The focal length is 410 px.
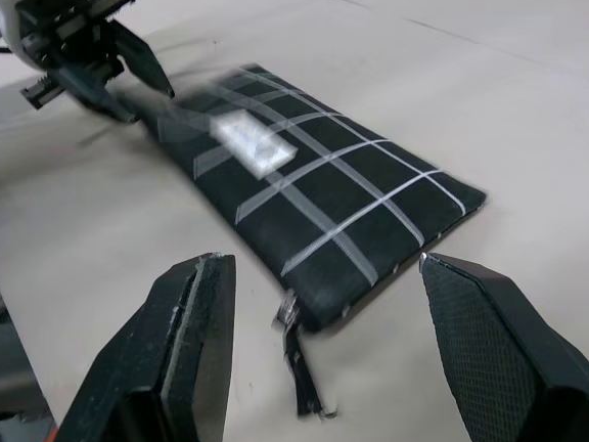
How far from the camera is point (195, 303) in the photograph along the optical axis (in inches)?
2.75

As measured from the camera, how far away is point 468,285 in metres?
0.079

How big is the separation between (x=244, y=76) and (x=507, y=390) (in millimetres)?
309

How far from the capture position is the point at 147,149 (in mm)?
284

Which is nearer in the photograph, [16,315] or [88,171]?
[16,315]

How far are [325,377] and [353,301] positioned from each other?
0.036 meters

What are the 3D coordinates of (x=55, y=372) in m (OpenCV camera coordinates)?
(-0.117, 0.075, 0.192)

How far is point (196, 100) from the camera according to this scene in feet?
1.003

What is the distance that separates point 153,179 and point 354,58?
0.198 meters

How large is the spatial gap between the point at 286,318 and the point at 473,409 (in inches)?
4.67

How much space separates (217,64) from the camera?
14.35 inches

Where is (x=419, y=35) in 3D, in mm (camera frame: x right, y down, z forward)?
(111, -165, 360)

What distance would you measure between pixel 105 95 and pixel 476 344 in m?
0.279

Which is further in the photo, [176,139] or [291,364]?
[176,139]

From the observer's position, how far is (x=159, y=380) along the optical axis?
56mm

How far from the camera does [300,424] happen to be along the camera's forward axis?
0.526 feet

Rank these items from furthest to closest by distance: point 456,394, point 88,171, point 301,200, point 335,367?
1. point 88,171
2. point 301,200
3. point 335,367
4. point 456,394

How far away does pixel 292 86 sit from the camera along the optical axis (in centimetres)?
31.5

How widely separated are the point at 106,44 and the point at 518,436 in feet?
1.050

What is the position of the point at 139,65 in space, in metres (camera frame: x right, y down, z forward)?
(-0.110, -0.111, 0.283)

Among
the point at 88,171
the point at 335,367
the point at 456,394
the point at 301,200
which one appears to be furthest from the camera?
the point at 88,171

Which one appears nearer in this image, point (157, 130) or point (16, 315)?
point (16, 315)

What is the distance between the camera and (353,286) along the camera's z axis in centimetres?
18.7
